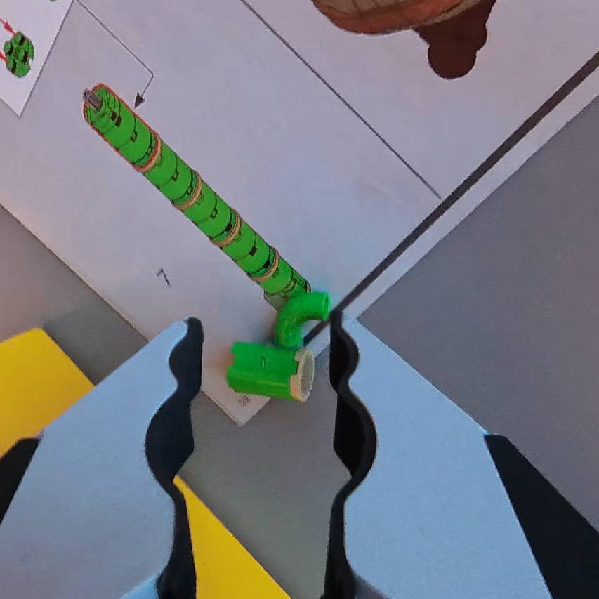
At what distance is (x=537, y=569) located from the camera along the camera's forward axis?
69 millimetres

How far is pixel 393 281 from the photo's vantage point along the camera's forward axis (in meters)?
0.158

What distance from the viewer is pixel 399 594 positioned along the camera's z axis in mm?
65

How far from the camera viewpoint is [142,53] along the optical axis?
0.517 feet

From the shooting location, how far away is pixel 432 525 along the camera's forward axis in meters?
0.075
